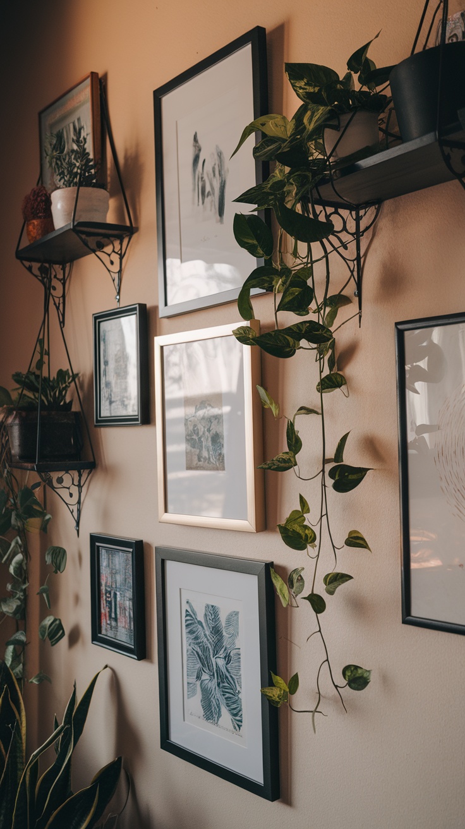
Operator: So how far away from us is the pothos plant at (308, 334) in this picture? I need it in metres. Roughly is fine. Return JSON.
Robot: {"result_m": 1.6}
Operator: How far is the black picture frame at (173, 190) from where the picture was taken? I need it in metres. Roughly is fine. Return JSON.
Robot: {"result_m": 2.0}
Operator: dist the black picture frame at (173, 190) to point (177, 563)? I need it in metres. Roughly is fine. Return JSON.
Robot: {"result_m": 0.7}
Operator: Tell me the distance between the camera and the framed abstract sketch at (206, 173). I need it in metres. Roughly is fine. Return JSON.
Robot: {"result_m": 1.9}
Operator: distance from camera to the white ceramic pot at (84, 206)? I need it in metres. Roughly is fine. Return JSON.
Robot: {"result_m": 2.1}
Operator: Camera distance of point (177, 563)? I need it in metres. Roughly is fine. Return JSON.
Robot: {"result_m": 2.0}
